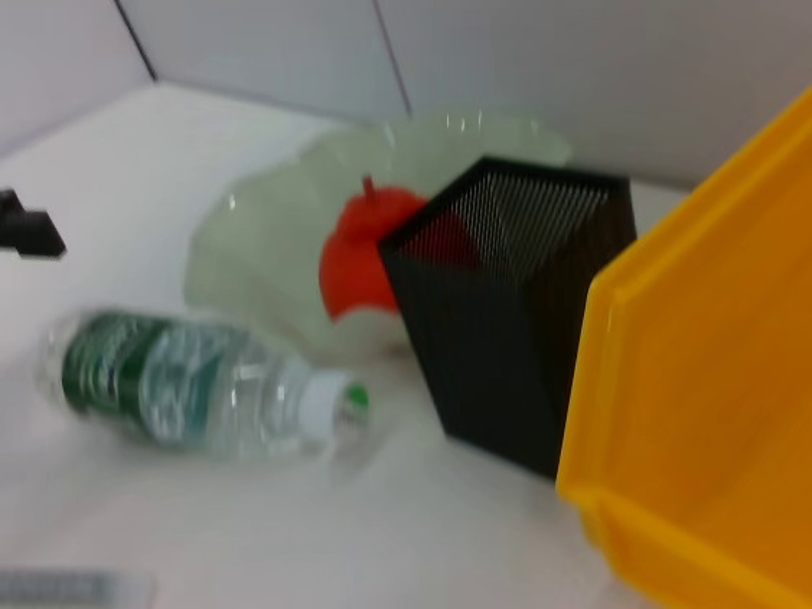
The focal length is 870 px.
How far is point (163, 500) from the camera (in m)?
0.407
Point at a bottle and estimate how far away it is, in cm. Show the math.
Position in the image: (188, 387)
Edges: (189, 449), (218, 323)
Size in pixels = √((218 - 189)² + (449 - 323)²) = 129 px
Physical size ≈ 6.0 cm
Depth = focal length × physical size / size in pixels = 870 × 6.0 / 129 = 40.5 cm
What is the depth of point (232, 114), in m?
0.800
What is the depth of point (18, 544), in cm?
40.7
